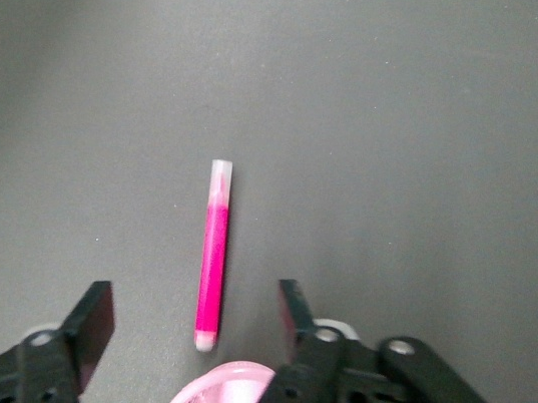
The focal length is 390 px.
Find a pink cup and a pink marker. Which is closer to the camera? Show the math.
Pink cup: at (238, 382), depth: about 18.0 cm
Pink marker: at (209, 297), depth: about 27.9 cm
Compare the depths: 18.0 < 27.9
Closer: pink cup
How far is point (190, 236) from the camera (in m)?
0.303
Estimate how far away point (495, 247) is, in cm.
28.7
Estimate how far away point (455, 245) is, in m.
0.290
